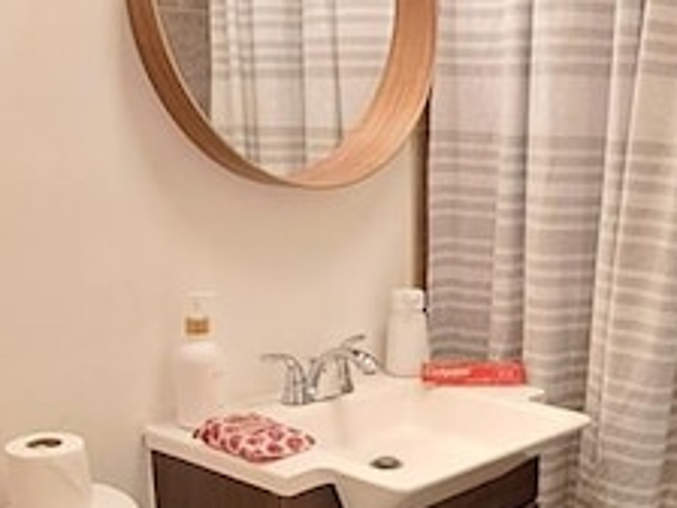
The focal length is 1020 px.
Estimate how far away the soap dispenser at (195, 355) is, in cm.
164.2
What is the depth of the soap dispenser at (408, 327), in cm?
197.7
